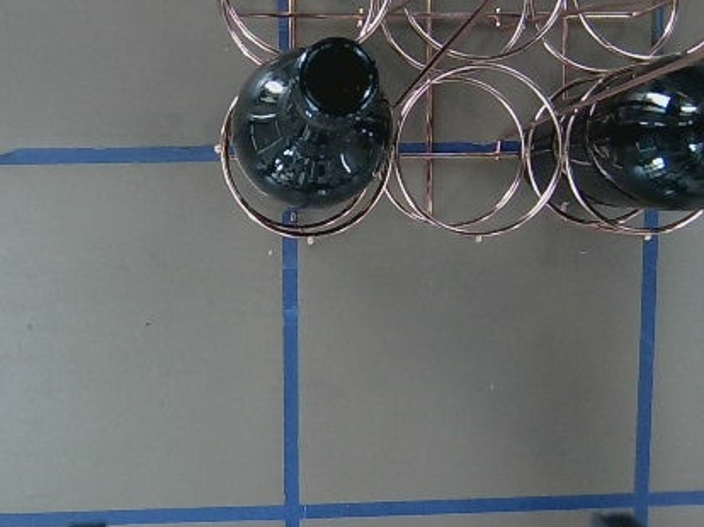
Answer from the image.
[INFO] depth gap the surface at column 398, row 53 vs the surface at column 323, row 118 (centimetres): 23.9
[INFO] depth reading for the surface at column 567, row 495 (centimetres): 55.4
[INFO] measured depth of the surface at column 517, row 7 (centimetres): 50.6
[INFO] range to the surface at column 43, row 172 (centimetres): 48.5
[INFO] the surface at column 293, row 276 distance from viewpoint (centimetres): 51.2
